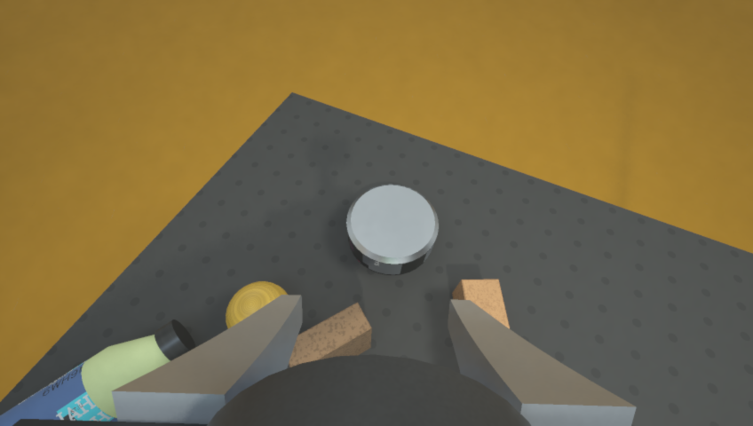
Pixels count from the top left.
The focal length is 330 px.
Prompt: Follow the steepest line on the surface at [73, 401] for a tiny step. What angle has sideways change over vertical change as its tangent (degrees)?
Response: 76 degrees

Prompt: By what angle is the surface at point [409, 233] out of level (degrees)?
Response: 0 degrees

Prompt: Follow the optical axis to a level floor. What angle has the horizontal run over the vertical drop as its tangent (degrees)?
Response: 32 degrees

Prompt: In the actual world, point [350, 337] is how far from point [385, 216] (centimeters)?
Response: 12 centimetres

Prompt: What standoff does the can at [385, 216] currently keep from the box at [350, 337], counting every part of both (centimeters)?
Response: 5 centimetres

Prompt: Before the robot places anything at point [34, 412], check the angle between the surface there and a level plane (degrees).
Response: 8 degrees

